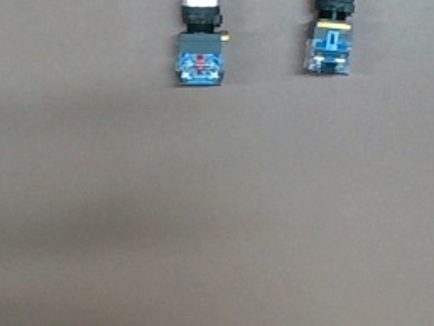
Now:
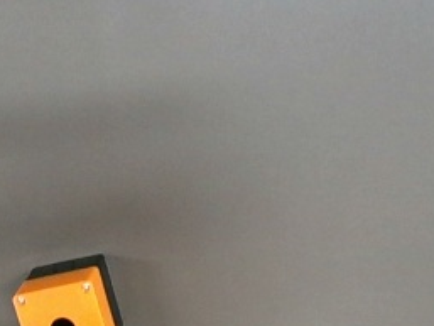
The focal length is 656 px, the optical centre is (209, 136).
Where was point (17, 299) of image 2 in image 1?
out of view
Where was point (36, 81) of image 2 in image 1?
[56, 175]
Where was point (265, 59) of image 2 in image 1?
[307, 161]
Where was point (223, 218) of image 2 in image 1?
out of view
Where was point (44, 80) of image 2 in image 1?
[65, 173]
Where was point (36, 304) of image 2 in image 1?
out of view
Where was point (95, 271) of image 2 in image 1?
out of view
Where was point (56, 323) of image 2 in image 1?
out of view
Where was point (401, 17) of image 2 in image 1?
out of view
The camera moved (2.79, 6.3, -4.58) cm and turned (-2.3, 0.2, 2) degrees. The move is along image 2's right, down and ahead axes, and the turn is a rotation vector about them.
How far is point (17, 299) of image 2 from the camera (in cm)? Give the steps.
Same point in image 1: out of view, so can't triangulate
Depth ≈ 56.2 cm
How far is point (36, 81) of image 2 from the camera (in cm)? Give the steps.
Same point in image 1: (56, 175)
Lens distortion: small
Without the rotation = (56, 175) rotated by (2.3, -0.2, -2) degrees = (55, 154)
Parallax in y = 154 - 81 = 73 px
Pixels from centre = 154 - 136 = 18 px
Depth = (focal length * move down - pixels from centre * move ahead) / parallax = (656 * 6.3 - 18 * (-4.58)) / 73 = (4132.8 - (-82.44)) / 73 = 4215.24 / 73 = 57.7 cm
